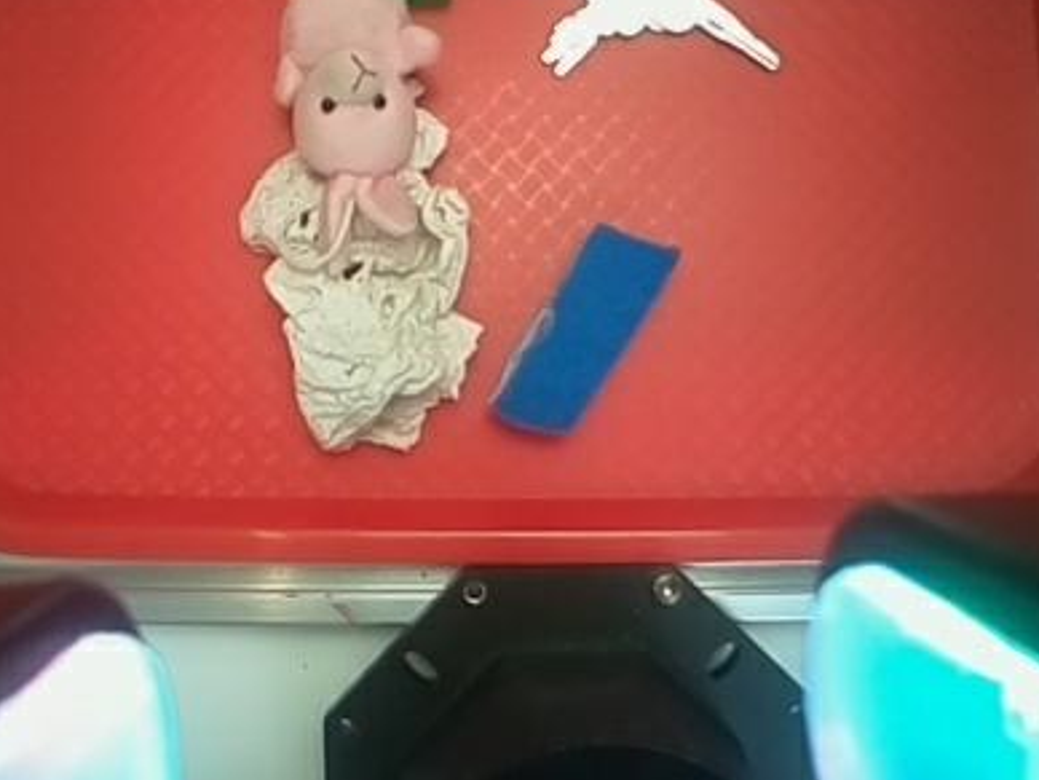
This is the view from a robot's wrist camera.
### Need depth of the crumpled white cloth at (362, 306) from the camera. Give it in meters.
0.288 m

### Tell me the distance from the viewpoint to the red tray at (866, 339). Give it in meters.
0.304 m

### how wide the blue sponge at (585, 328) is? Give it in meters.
0.029 m

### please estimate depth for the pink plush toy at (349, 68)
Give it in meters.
0.280 m

